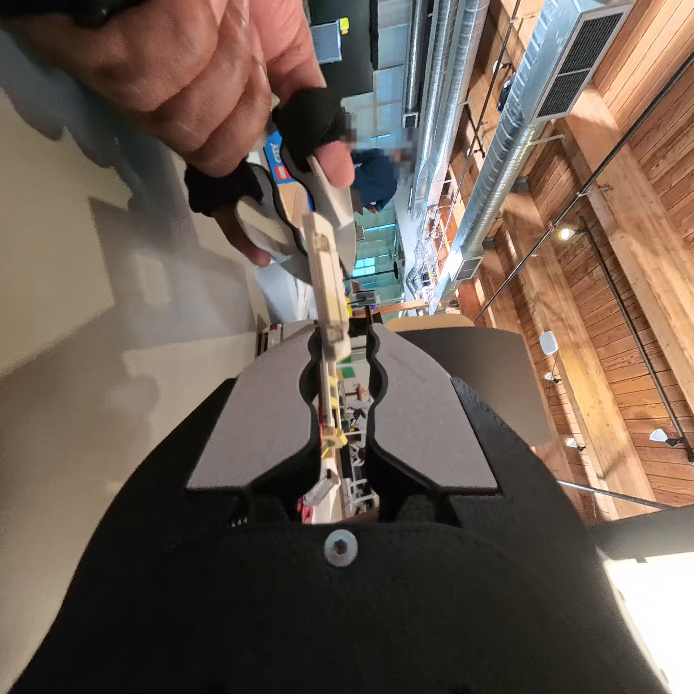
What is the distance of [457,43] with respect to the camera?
13.414 ft

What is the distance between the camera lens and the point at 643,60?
2294mm

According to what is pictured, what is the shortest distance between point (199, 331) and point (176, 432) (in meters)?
0.14

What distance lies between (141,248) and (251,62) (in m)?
0.10

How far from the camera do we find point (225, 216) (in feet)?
0.54

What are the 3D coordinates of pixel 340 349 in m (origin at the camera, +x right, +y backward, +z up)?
(-0.003, -0.137, -0.001)

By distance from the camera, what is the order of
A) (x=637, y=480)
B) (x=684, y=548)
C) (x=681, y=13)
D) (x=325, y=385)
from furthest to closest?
(x=637, y=480) → (x=681, y=13) → (x=684, y=548) → (x=325, y=385)

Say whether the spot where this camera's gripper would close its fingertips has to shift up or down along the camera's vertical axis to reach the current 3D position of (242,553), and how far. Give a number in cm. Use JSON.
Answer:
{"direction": "down", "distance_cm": 4.3}

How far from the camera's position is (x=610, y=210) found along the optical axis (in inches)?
92.34

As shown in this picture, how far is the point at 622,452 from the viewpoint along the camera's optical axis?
9.587ft

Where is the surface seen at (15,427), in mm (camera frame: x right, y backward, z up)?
(-100, -88, -24)

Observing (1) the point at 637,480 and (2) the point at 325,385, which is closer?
(2) the point at 325,385

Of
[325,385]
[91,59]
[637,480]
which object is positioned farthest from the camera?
[637,480]

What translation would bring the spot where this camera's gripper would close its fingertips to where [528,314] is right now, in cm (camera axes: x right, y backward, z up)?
(269.2, -417.8, 47.2)

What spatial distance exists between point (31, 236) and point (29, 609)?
0.382 ft

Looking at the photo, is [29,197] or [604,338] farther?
[604,338]

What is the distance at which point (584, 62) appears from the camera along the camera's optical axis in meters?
2.06

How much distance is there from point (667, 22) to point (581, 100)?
603 mm

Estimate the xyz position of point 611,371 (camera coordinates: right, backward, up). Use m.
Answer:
(2.780, -3.057, -0.256)

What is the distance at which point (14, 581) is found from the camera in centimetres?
8.2

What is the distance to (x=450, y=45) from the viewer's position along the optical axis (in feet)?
14.20

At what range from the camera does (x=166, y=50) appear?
93 millimetres

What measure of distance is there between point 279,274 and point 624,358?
148.24 inches

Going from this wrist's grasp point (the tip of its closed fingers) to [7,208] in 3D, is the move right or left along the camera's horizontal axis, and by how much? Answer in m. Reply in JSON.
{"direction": "left", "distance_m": 0.110}

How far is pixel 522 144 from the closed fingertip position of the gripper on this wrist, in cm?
353.7

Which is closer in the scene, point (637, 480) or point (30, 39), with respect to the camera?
point (30, 39)

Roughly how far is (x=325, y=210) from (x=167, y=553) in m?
0.17
